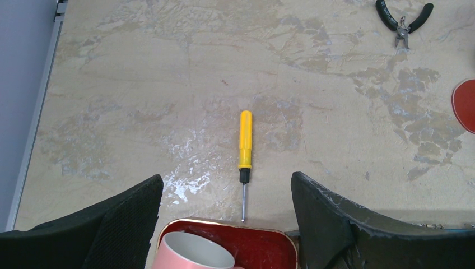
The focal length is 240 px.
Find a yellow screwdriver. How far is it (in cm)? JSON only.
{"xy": [245, 165], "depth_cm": 31.3}
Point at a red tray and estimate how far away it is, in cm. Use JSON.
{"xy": [261, 247], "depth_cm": 29.1}
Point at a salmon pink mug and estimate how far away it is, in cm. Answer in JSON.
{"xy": [187, 251], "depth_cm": 24.6}
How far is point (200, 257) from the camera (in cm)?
24.6
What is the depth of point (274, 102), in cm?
35.2
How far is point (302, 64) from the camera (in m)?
0.367
